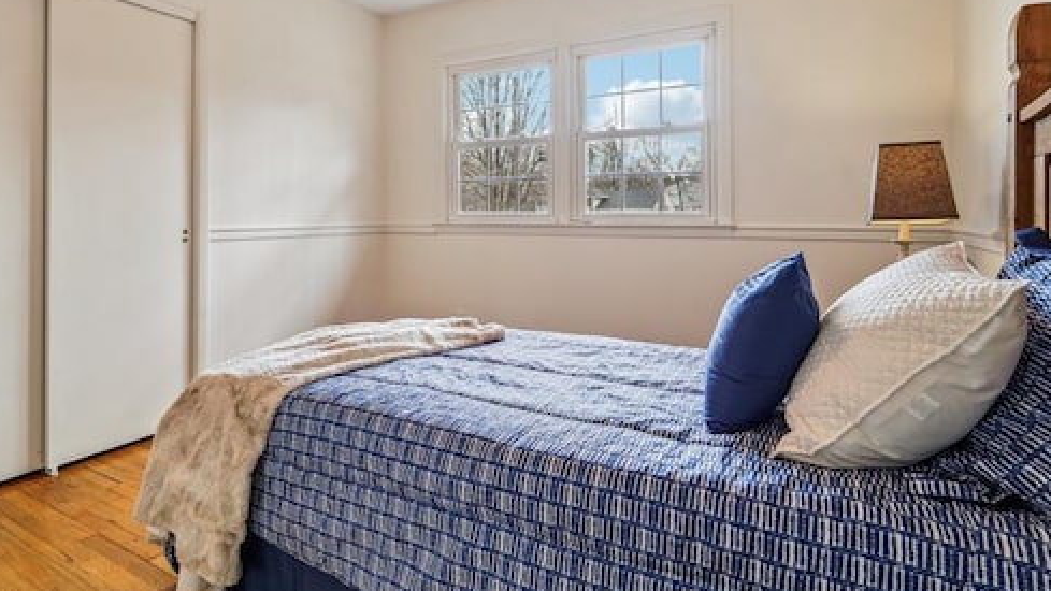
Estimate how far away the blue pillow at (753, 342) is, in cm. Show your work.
Endpoints: (803, 254), (713, 433)
Real span ≈ 41.0 cm
Span in pixels = √((803 − 713)² + (433 − 254)²) = 200 px
Focal length ≈ 630 px
Depth = focal length × real span / span in pixels = 630 × 41.0 / 200 = 129.2 cm
